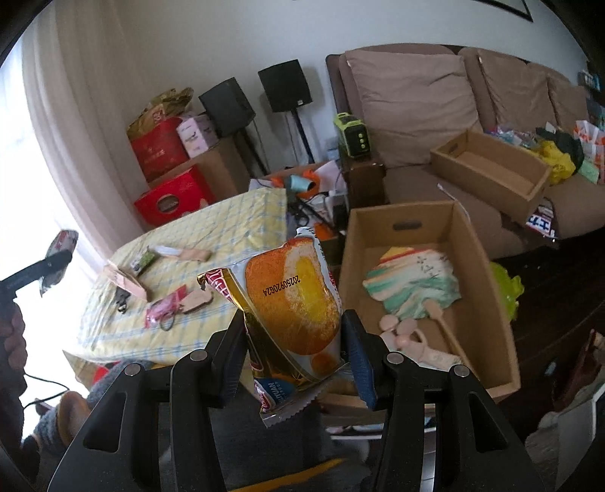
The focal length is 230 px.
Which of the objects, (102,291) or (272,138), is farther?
(272,138)

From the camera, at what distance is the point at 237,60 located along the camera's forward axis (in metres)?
0.84

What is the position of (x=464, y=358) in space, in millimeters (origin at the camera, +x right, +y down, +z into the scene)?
(249, 161, 253)

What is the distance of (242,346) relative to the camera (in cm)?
9.5

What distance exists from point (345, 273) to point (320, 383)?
10.48 inches

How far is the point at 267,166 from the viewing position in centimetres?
104.2

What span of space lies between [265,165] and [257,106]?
0.34m

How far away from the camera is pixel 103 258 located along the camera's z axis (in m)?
0.60

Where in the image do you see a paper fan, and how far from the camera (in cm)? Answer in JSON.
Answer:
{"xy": [412, 284], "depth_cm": 41.9}

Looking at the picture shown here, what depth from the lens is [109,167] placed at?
0.63 m

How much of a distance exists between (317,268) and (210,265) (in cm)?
26.5

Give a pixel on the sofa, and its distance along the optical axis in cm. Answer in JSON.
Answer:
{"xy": [412, 98], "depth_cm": 65.2}

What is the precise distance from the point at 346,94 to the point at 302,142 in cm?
32.0

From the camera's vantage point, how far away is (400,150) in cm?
73.0

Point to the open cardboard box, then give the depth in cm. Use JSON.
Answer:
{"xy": [488, 303], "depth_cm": 24.9}

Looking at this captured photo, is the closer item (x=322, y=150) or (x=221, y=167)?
(x=221, y=167)

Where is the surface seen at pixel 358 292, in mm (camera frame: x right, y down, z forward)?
(117, 80, 429)

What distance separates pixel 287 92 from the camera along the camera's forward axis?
82.5cm

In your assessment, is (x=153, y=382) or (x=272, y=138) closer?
(x=153, y=382)

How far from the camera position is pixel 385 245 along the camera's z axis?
526 mm
